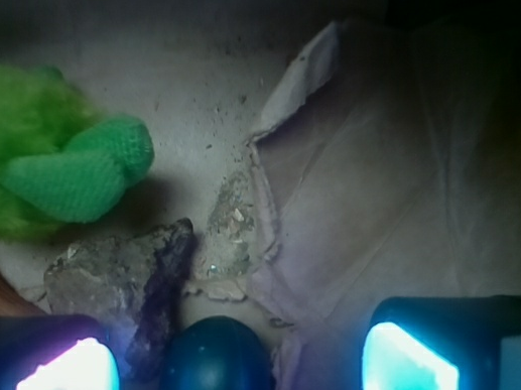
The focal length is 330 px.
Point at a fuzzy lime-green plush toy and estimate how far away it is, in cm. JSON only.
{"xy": [12, 168], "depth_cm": 5.9}
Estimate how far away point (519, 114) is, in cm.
7.2
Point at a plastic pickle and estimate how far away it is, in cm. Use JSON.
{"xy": [212, 385], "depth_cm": 6.4}
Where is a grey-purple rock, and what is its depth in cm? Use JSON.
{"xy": [121, 285], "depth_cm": 6.6}
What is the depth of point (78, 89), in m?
0.094
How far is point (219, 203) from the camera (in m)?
0.091
